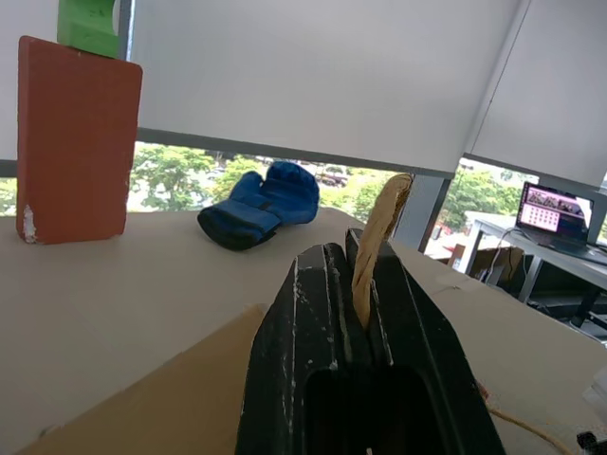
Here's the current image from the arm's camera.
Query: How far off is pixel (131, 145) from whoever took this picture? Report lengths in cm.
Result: 46.1cm
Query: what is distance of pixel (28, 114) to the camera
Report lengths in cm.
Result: 38.1cm
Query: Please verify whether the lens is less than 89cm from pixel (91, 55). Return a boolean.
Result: true
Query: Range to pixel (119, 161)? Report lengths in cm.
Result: 46.0cm
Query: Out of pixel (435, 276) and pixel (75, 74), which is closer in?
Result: pixel (75, 74)
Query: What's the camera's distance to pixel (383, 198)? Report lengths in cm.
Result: 7.1cm
